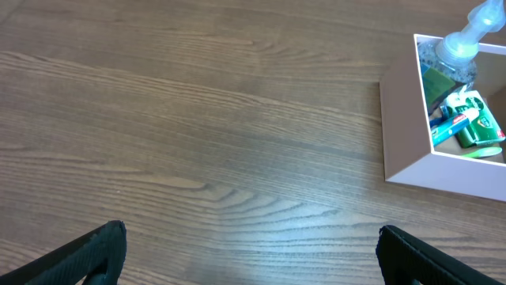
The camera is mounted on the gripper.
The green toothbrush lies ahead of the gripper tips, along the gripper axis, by 26.1 centimeters.
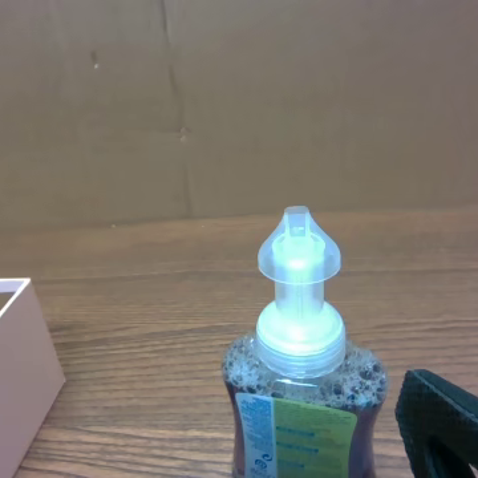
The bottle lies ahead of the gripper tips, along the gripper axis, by 7.3 centimeters.
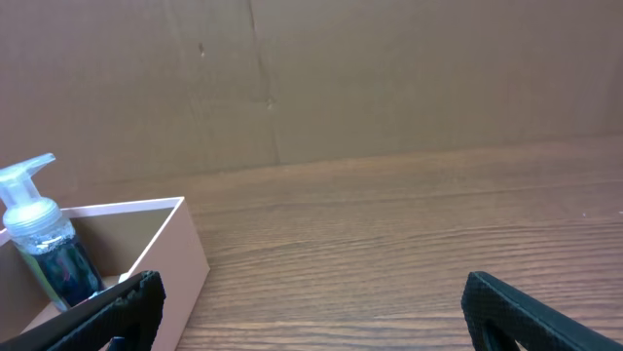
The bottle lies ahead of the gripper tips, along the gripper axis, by 17.8 centimeters.
